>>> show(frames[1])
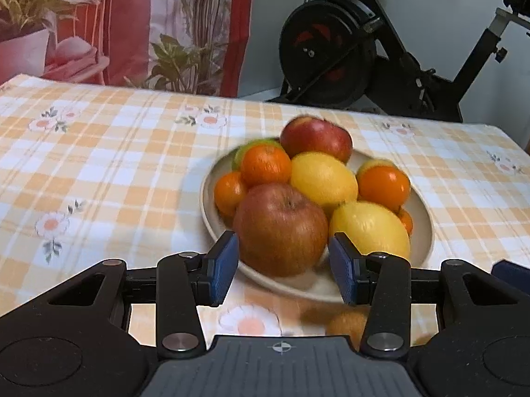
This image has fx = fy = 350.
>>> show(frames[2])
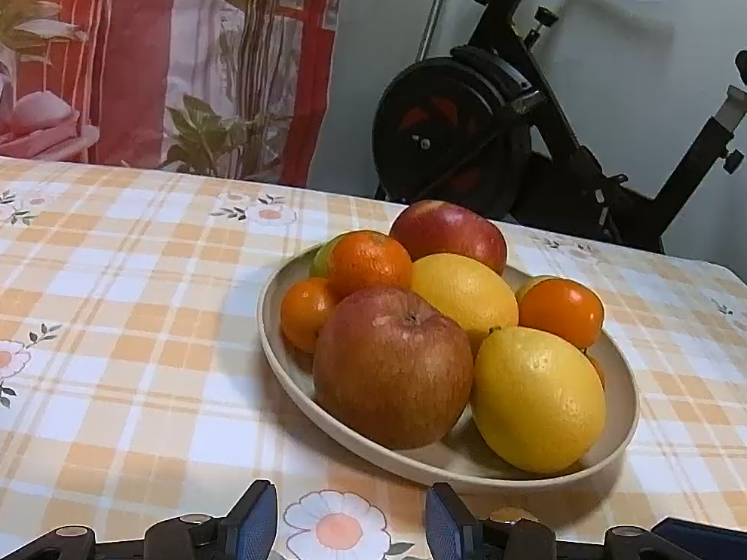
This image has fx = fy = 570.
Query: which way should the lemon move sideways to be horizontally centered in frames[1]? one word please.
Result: left
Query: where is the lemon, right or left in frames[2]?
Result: right
